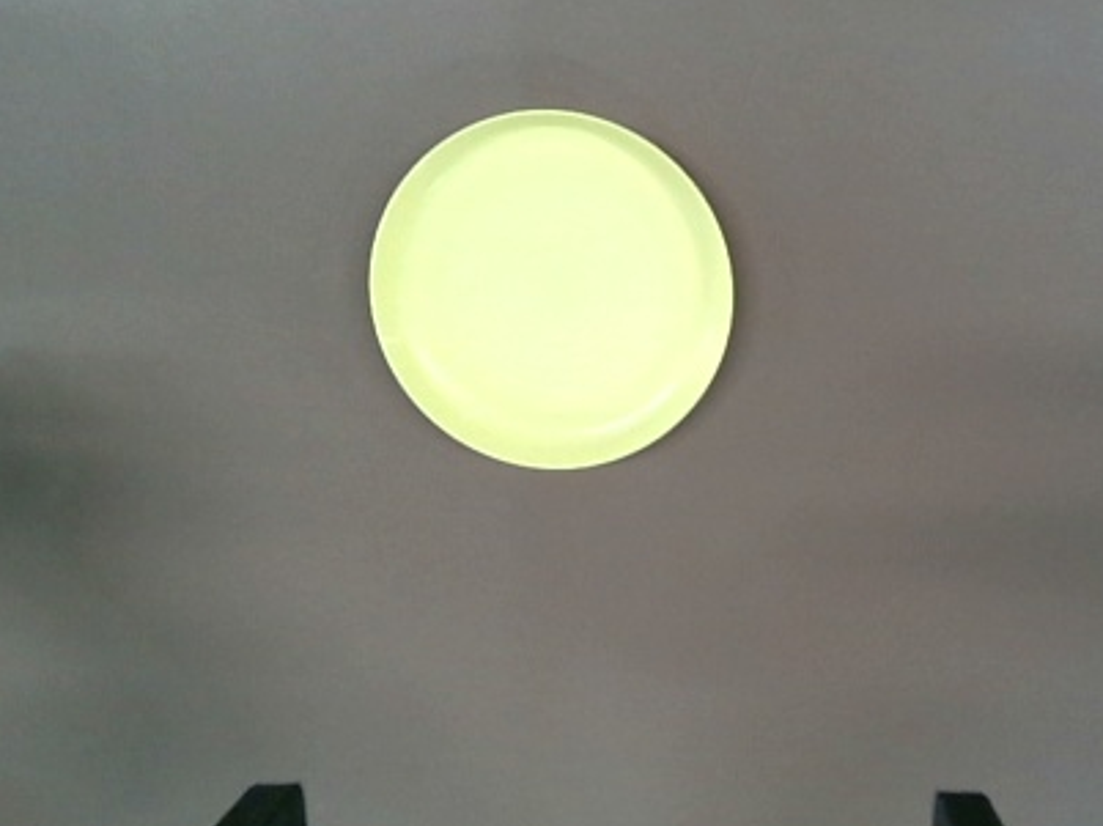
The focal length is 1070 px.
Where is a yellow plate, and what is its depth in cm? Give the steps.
Pixel: (550, 264)
Edge pixels: (371, 289), (731, 289)
Size in the image = 731 - 371 = 360 px
True size: about 18.4 cm
Distance from the camera = focal length * true size / size in the image = 1070 * 18.4 / 360 = 54.7 cm
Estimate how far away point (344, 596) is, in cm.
60.6
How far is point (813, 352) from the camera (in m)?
0.565
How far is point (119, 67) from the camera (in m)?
0.521
